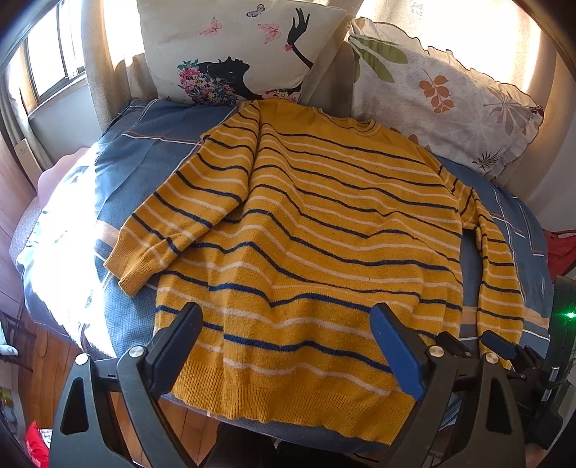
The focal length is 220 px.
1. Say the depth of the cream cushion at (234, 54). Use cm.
26 cm
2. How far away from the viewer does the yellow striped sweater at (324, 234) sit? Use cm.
25 cm
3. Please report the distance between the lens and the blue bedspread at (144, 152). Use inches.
12 in
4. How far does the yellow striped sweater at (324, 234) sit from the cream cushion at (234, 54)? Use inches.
13 in
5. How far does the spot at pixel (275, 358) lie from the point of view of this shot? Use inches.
6 in
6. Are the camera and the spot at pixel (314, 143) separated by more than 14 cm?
yes
